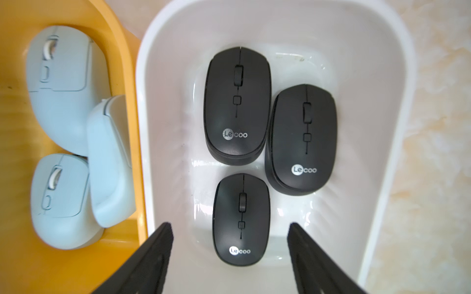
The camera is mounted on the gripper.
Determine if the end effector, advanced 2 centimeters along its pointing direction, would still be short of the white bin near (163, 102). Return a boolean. true
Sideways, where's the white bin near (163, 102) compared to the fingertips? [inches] 2.0 inches left
